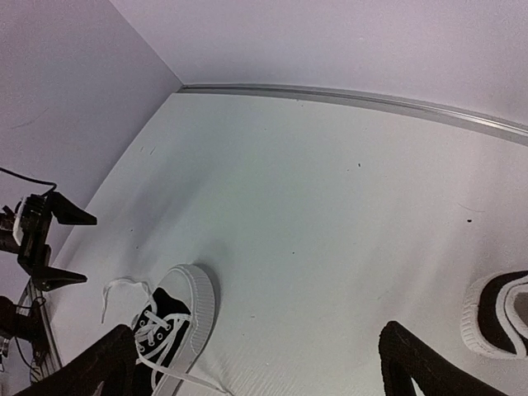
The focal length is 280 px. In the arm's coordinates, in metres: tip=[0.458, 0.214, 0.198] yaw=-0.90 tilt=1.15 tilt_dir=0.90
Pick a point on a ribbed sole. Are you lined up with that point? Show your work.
Ribbed sole: at (473, 338)
Where the gripper would land if lowered vertically: (352, 358)
Offset right in the image: about 0.111 m
Offset up in the image: about -0.009 m, after correcting for the viewing angle (in raw pixels, the point is above the landing spot)
Image right, in the arm's axes = (cos(yaw), sin(yaw)) = (cos(-0.90), sin(-0.90)) = (0.622, -0.783)
Image up, in the arm's axes = (-sin(yaw), cos(yaw)) = (0.783, 0.622)
Move = offset right * image right + offset up * image up = 0.111 * (0.622, -0.783) + (-0.009) * (0.783, 0.622) = (0.062, -0.093) m
New position = tip + move = (0.458, 0.214) + (0.062, -0.093) = (0.520, 0.121) m
Length of the move = sqrt(0.062^2 + (-0.093)^2) = 0.112 m
Lined up (within 0.02 m)? 0.112 >= 0.02, so no
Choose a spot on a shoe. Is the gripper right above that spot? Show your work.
Shoe: at (490, 318)
Where the gripper would land if lowered vertically: (352, 358)
Offset right in the image: about 0.121 m
Offset up in the image: about 0.002 m
Image right, in the arm's axes = (cos(yaw), sin(yaw)) = (cos(-0.90), sin(-0.90)) = (0.622, -0.783)
Image up, in the arm's axes = (-sin(yaw), cos(yaw)) = (0.783, 0.622)
Move = offset right * image right + offset up * image up = 0.121 * (0.622, -0.783) + 0.002 * (0.783, 0.622) = (0.077, -0.093) m
New position = tip + move = (0.458, 0.214) + (0.077, -0.093) = (0.535, 0.121) m
Length of the move = sqrt(0.077^2 + (-0.093)^2) = 0.121 m
Lined up (within 0.02 m)? 0.121 >= 0.02, so no
